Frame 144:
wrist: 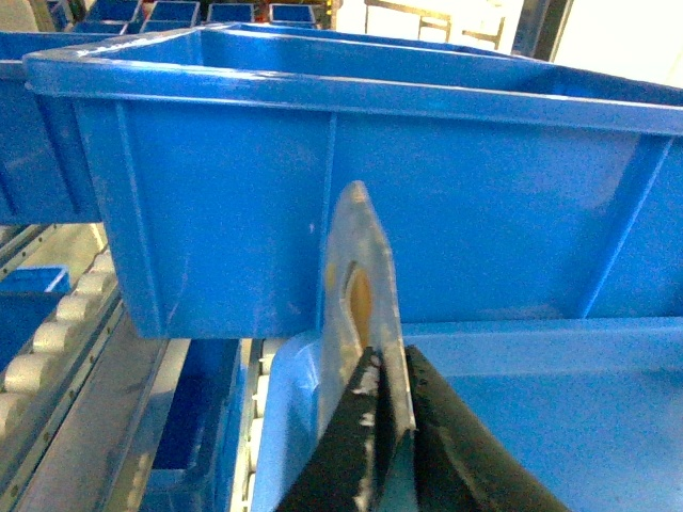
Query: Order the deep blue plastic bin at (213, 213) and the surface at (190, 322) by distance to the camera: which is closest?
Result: The deep blue plastic bin at (213, 213)
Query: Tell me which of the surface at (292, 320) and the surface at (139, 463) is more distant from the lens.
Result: The surface at (292, 320)
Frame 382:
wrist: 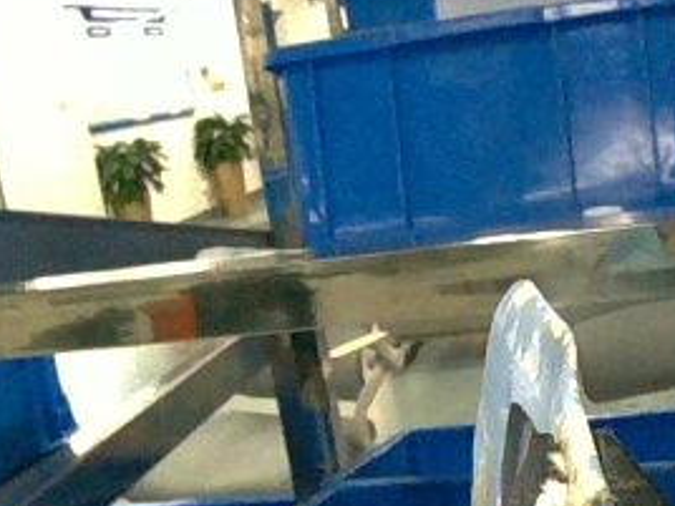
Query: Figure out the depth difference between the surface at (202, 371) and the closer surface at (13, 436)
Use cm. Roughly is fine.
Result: 18 centimeters
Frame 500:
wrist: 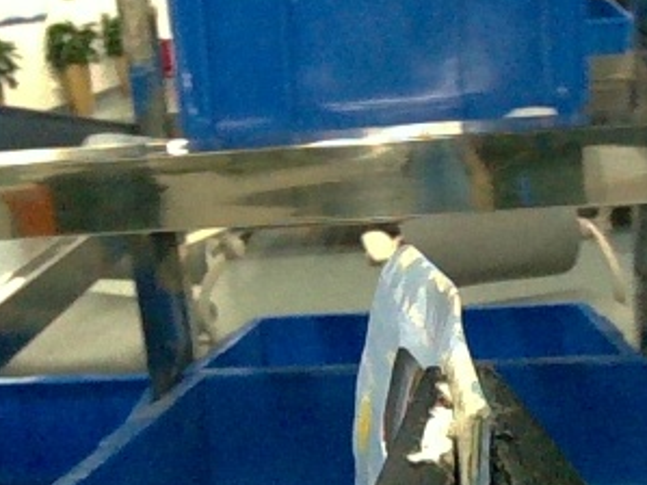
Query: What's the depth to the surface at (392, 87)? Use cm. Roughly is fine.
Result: 70 centimeters
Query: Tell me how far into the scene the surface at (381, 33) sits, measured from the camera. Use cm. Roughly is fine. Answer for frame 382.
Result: 81 centimeters
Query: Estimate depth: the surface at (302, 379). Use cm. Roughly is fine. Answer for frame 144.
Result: 26 centimeters
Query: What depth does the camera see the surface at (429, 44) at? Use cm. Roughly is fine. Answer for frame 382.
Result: 82 centimeters
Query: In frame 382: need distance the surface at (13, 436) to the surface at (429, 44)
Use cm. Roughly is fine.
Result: 52 centimeters
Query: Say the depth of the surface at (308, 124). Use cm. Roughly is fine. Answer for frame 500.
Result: 70 centimeters
